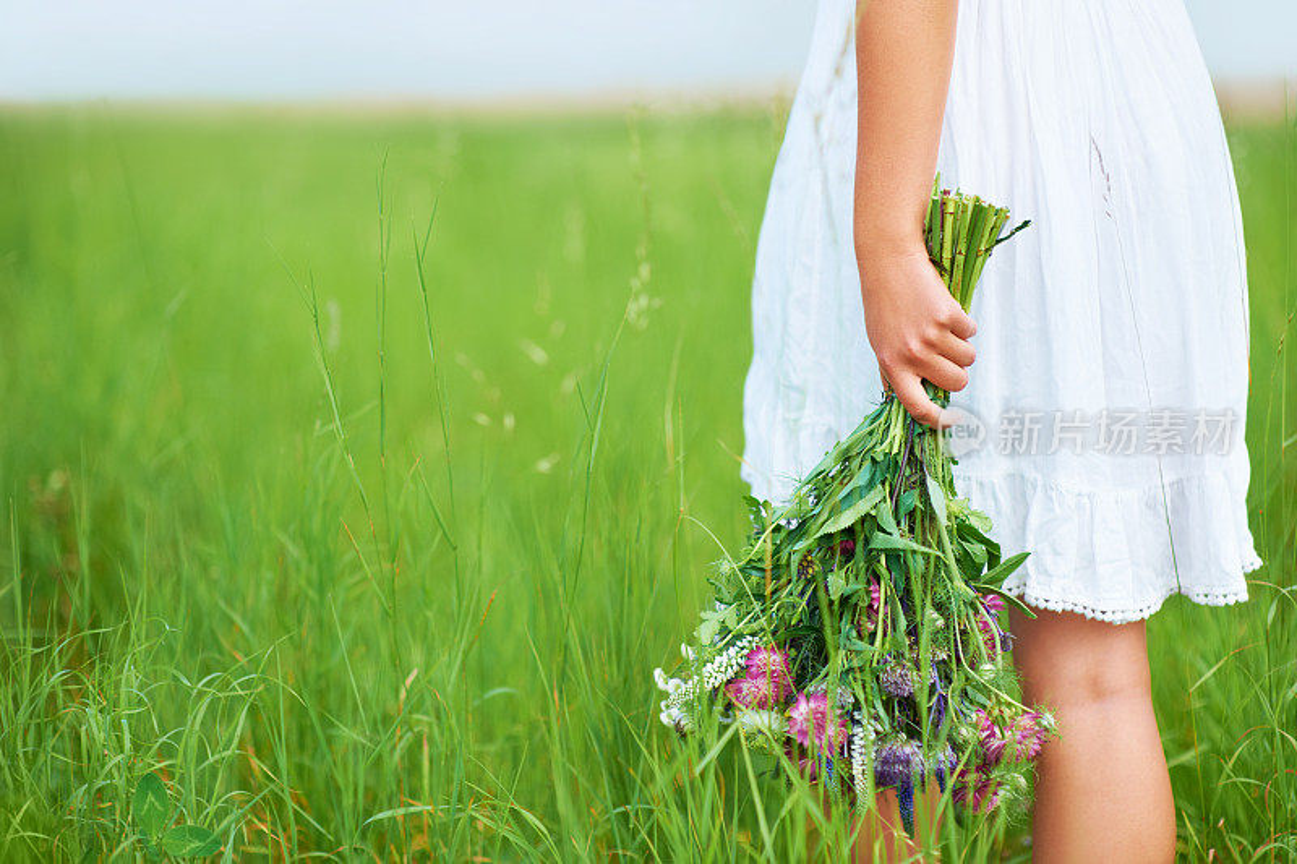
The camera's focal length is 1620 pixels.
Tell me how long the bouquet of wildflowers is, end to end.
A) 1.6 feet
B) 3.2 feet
A) 1.6 feet
